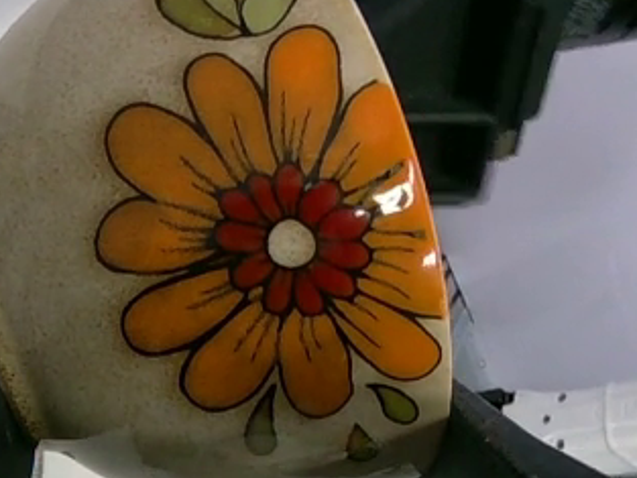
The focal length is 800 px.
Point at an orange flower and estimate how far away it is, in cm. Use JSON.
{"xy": [281, 216], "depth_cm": 11.2}
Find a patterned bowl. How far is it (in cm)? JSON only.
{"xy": [186, 204], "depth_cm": 11.2}
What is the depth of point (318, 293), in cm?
11.4
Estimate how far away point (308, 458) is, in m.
0.121
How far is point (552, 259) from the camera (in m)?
0.827
